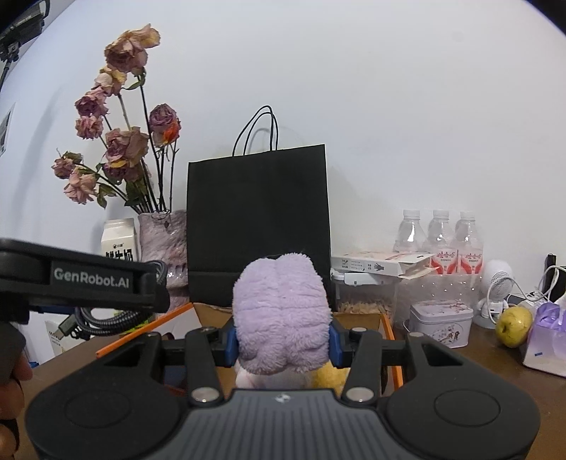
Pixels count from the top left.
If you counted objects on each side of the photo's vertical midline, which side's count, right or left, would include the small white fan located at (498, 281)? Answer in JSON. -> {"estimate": "right"}
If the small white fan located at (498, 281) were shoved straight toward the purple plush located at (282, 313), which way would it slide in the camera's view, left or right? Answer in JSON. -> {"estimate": "left"}
